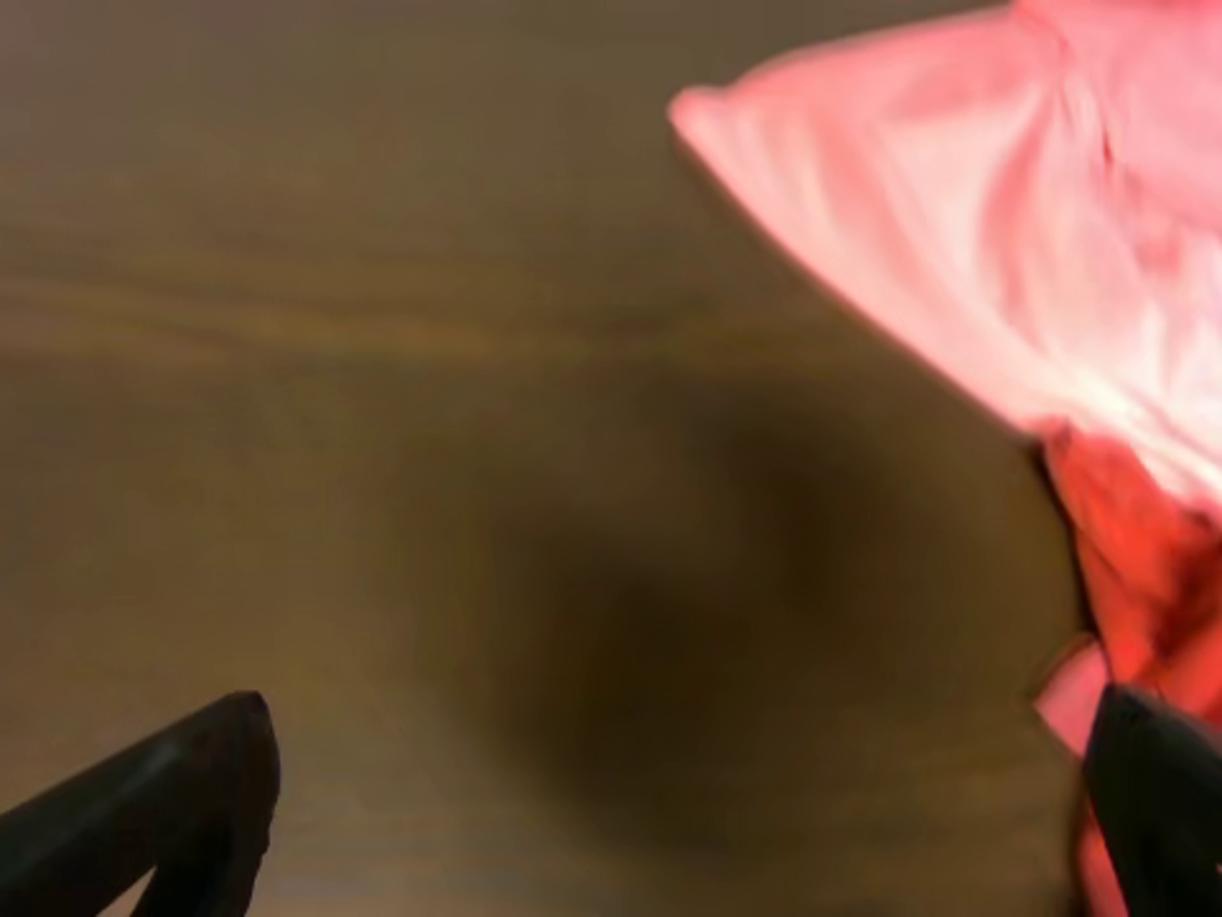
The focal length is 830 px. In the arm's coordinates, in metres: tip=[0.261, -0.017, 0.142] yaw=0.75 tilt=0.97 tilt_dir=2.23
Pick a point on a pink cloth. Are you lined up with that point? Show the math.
Pink cloth: pixel (1126, 194)
Where the gripper would land, going straight down: (601, 865)
Error right in the image: about 0.220 m
Error up in the image: about 0.273 m
Image right, in the arm's axes = (cos(yaw), sin(yaw)) = (cos(0.75), sin(0.75)) = (0.732, 0.682)
Image up, in the arm's axes = (-sin(yaw), cos(yaw)) = (-0.682, 0.732)
Move = error right * image right + error up * image up = 0.220 * (0.732, 0.682) + 0.273 * (-0.682, 0.732) = (-0.025, 0.350) m
New position = tip + move = (0.261, -0.017) + (-0.025, 0.350) = (0.236, 0.333) m
Distance to move = sqrt((-0.025)^2 + 0.350^2) = 0.351 m
Lined up (within 0.02 m)? 0.351 >= 0.02, so no
